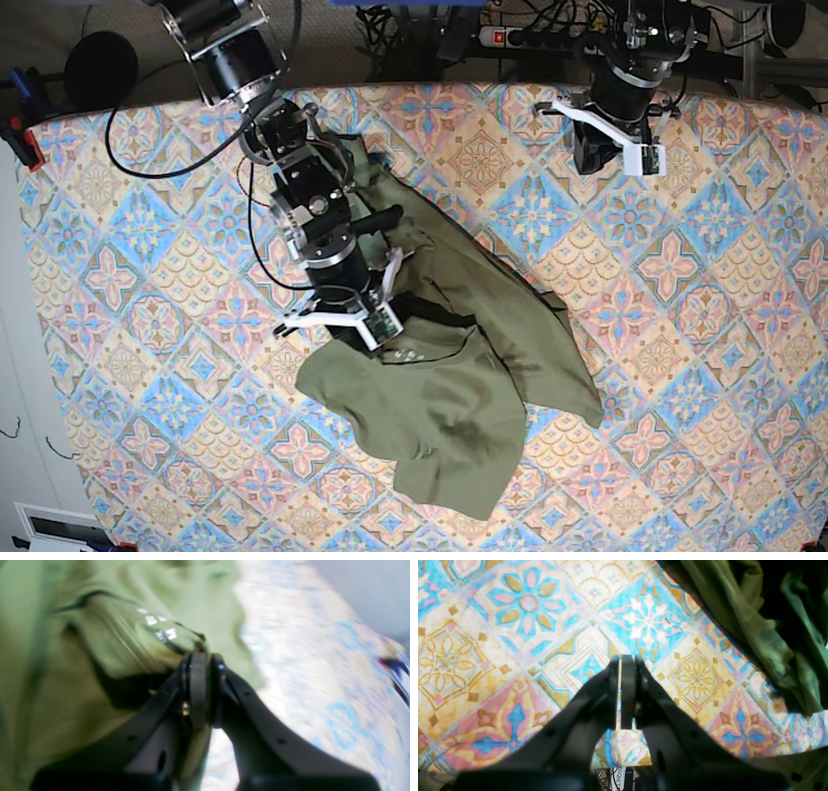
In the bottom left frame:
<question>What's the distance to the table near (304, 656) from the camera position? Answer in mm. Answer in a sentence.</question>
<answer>In this image, the depth of the table near (304, 656) is roughly 330 millimetres.</answer>
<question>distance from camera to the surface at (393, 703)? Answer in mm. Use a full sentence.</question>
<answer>The camera's distance to the surface at (393, 703) comes out to 443 millimetres.</answer>
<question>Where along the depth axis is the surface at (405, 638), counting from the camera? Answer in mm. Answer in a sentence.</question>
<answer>The estimated depth of the surface at (405, 638) from the camera is 499 millimetres.</answer>
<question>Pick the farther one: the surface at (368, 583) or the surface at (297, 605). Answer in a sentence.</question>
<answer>Of the surface at (368, 583) and the surface at (297, 605), the one with the larger depth is the surface at (368, 583).</answer>
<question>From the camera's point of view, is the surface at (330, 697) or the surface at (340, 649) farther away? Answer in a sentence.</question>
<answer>Comparing how far the surface at (340, 649) and the surface at (330, 697) are from the camera, the farther is the surface at (340, 649).</answer>
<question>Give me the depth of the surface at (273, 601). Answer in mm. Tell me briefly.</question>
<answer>The camera depth at the surface at (273, 601) is 340 millimetres.</answer>
